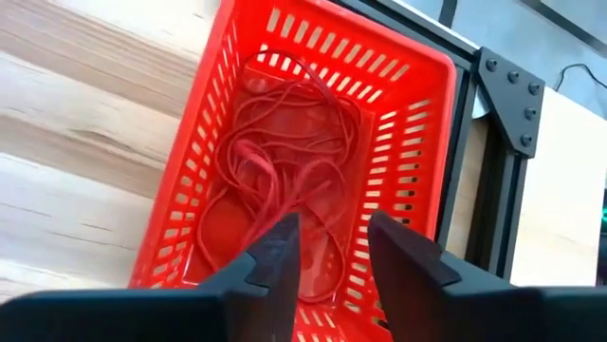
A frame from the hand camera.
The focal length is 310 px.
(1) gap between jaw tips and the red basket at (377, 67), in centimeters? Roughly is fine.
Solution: 10
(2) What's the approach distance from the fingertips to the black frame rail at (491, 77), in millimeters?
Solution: 123
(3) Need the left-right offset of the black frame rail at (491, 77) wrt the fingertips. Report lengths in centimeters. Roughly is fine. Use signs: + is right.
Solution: 11
